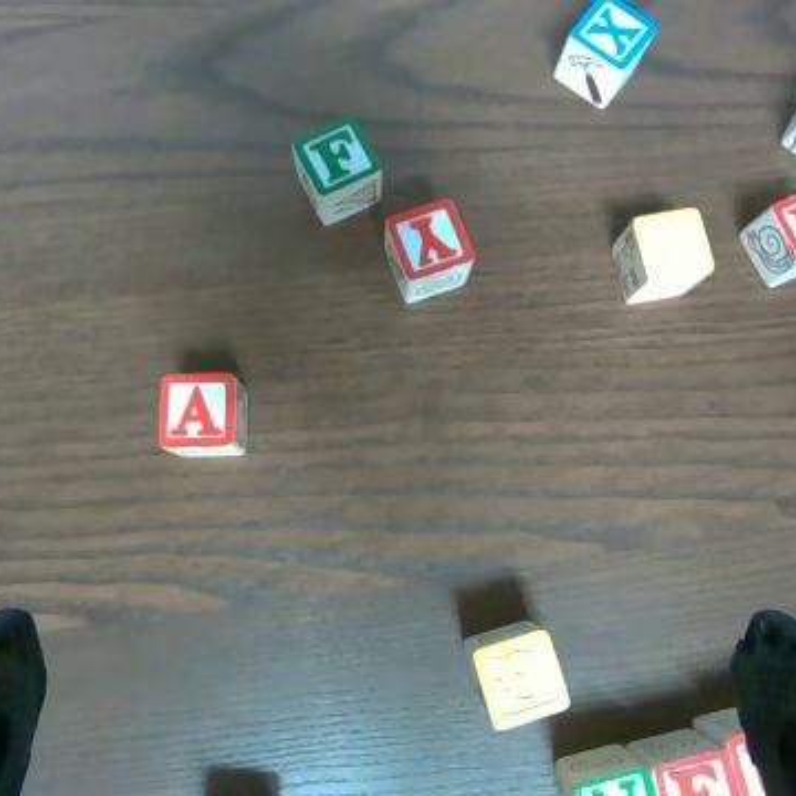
If the yellow cube seen at <514, 651> slides right in the image, does the sideways gap between it and the green-lettered cube seen at <337, 158> get smaller?
A: yes
B: no
B
Suppose the frame gets spun around a half turn. Would the green-lettered cube seen at <337, 158> then be to the left or right of the yellow cube seen at <514, 651>?
A: right
B: left
A
If the photo were read like a map with north at the top, which of the yellow cube seen at <514, 651> or the green-lettered cube seen at <337, 158> would be further south?
A: the yellow cube
B: the green-lettered cube
A
